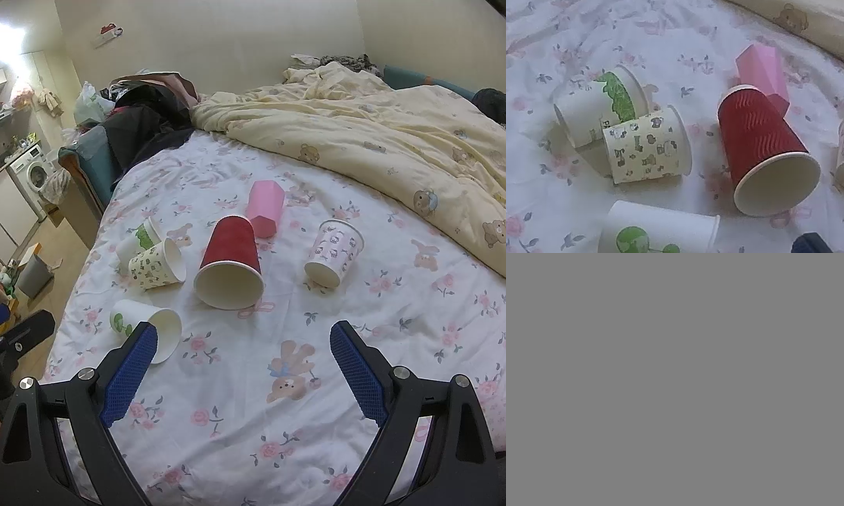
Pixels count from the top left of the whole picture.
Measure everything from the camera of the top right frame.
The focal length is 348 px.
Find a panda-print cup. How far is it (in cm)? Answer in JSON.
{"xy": [646, 148], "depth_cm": 30.6}
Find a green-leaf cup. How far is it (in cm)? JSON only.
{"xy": [601, 109], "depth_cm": 33.8}
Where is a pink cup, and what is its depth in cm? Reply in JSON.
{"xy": [760, 70], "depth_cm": 42.4}
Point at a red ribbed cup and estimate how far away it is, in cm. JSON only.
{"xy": [763, 148], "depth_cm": 29.2}
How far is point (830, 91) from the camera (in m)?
0.466
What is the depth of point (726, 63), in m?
0.505
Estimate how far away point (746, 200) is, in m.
0.311
